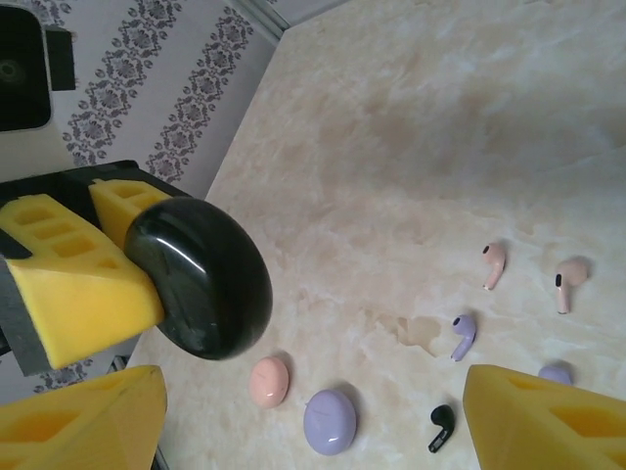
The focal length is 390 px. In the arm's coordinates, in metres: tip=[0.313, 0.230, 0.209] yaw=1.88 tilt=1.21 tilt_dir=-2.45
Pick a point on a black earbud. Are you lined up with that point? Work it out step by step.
Black earbud: pixel (442, 416)
Spot straight below the gripper: (566, 445)
Offset right in the picture ≈ -0.064 m
Offset up in the picture ≈ 0.022 m
Picture right, in the arm's axes = (cos(yaw), sin(yaw)) = (cos(1.88), sin(1.88)) = (-0.304, 0.953)
Picture up, in the arm's axes = (-sin(yaw), cos(yaw)) = (-0.953, -0.304)
Move = offset right × picture right + offset up × picture up = -0.064 × (-0.304, 0.953) + 0.022 × (-0.953, -0.304) = (-0.002, -0.068) m
Goal = tip + move = (0.313, 0.230) + (-0.002, -0.068) = (0.311, 0.162) m
Distance to move = √((-0.002)² + (-0.068)²) = 0.068 m
Lined up (within 0.02 m)? 0.068 ≥ 0.02, so no
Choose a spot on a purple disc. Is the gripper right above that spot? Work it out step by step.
Purple disc: pixel (329, 413)
Spot straight below the gripper: (566, 445)
Offset right in the picture ≈ -0.155 m
Offset up in the picture ≈ 0.034 m
Picture right, in the arm's axes = (cos(yaw), sin(yaw)) = (cos(1.88), sin(1.88)) = (-0.304, 0.953)
Picture up, in the arm's axes = (-sin(yaw), cos(yaw)) = (-0.953, -0.304)
Move = offset right × picture right + offset up × picture up = -0.155 × (-0.304, 0.953) + 0.034 × (-0.953, -0.304) = (0.015, -0.158) m
Goal = tip + move = (0.313, 0.230) + (0.015, -0.158) = (0.328, 0.072) m
Distance to move = √(0.015² + (-0.158)²) = 0.159 m
Lined up (within 0.02 m)? 0.159 ≥ 0.02, so no
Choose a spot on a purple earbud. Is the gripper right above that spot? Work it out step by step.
Purple earbud: pixel (464, 325)
Spot straight below the gripper: (566, 445)
Offset right in the picture ≈ -0.035 m
Offset up in the picture ≈ 0.075 m
Picture right, in the arm's axes = (cos(yaw), sin(yaw)) = (cos(1.88), sin(1.88)) = (-0.304, 0.953)
Picture up, in the arm's axes = (-sin(yaw), cos(yaw)) = (-0.953, -0.304)
Move = offset right × picture right + offset up × picture up = -0.035 × (-0.304, 0.953) + 0.075 × (-0.953, -0.304) = (-0.061, -0.056) m
Goal = tip + move = (0.313, 0.230) + (-0.061, -0.056) = (0.252, 0.174) m
Distance to move = √((-0.061)² + (-0.056)²) = 0.083 m
Lined up (within 0.02 m)? 0.083 ≥ 0.02, so no
